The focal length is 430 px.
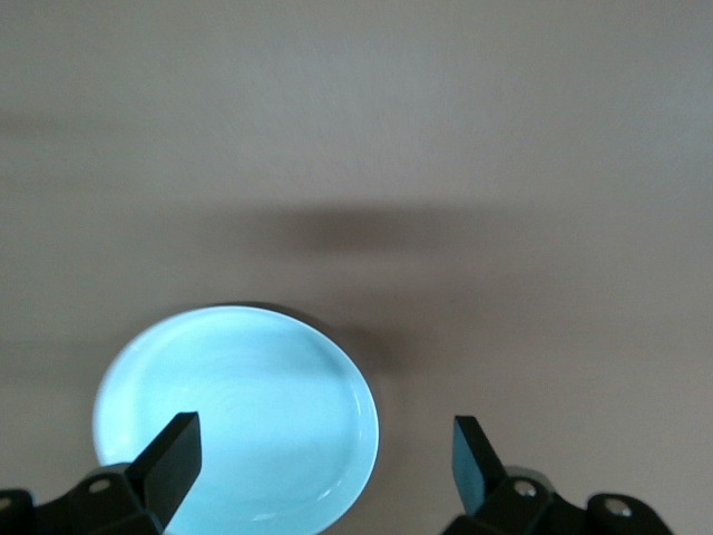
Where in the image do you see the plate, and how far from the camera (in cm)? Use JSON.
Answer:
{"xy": [241, 418], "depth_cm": 30.1}

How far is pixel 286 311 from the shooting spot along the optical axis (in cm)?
28.7

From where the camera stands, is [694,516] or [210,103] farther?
[694,516]

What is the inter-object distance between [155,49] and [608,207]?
0.973 ft

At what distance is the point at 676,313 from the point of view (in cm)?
29.8

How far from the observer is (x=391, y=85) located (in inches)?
10.14

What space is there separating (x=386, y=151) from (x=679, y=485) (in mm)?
339

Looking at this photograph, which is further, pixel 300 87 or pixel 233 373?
pixel 233 373

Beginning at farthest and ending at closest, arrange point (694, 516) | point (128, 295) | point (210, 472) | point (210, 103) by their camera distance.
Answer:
point (694, 516)
point (210, 472)
point (128, 295)
point (210, 103)

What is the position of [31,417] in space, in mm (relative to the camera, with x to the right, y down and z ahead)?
(-228, 103, 297)

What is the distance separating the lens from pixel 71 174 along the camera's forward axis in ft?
0.86

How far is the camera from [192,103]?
0.26 m

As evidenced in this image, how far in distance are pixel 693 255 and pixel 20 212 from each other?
43.9cm

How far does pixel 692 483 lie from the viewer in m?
0.33

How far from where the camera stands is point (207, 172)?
265mm

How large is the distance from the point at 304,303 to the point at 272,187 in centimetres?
7.8

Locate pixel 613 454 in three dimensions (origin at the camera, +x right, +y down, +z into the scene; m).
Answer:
(0.191, 0.139, 0.322)

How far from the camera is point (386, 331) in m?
0.29
